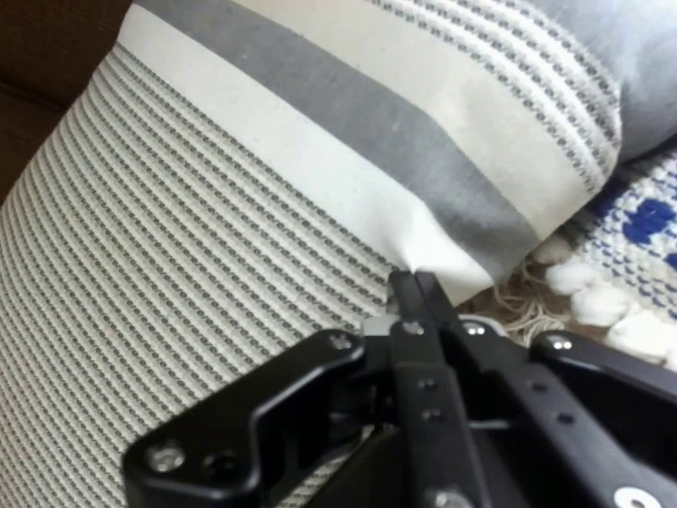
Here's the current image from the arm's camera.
> How far does the surface at (580, 285) lie from the point of view of this shot?
1: 5.0 inches 2: 8.2 inches
2
> Which one is farther, camera-wise: the surface at (460, 482) or the surface at (49, 57)?
1: the surface at (460, 482) 2: the surface at (49, 57)
2
> What's the camera's distance to the surface at (458, 425)?
1: 6.5 inches 2: 3.5 inches 3: 12.4 inches
2
> Which is further into the scene, the surface at (477, 416) or the surface at (407, 468)?
1: the surface at (477, 416) 2: the surface at (407, 468)
1
> How far off is the surface at (580, 285) from the surface at (460, 482)?
1: 3.0 inches 2: 6.2 inches 3: 1.5 inches 4: 0.7 inches
2
